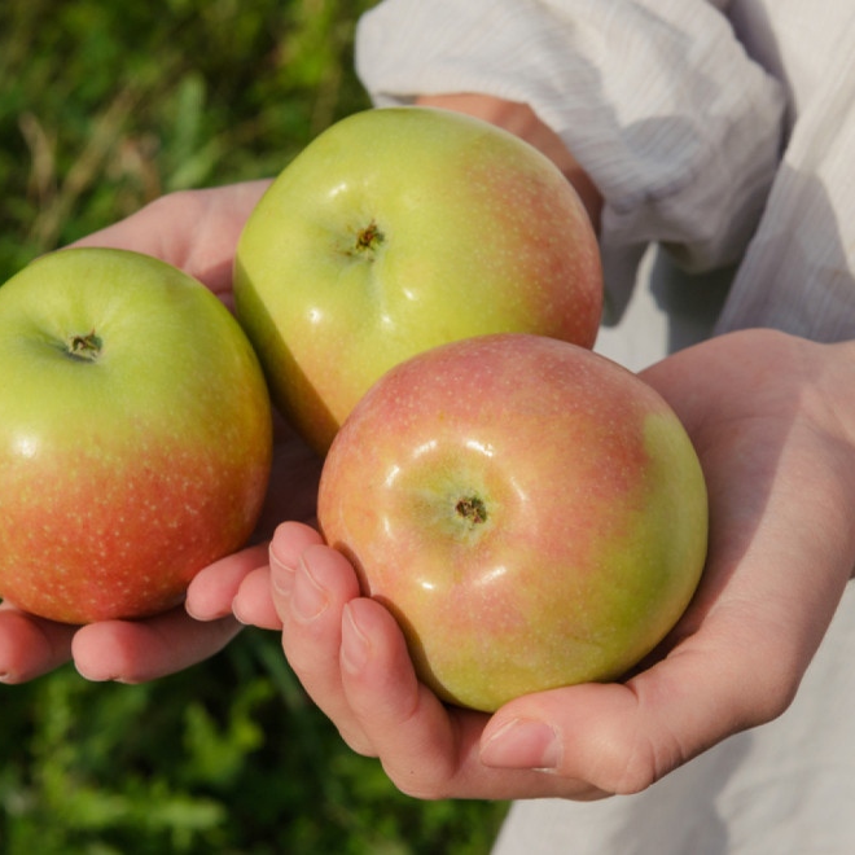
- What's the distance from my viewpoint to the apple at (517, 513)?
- 32.9 centimetres
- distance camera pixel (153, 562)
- 36.3 centimetres
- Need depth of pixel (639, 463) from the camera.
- 32.9 centimetres
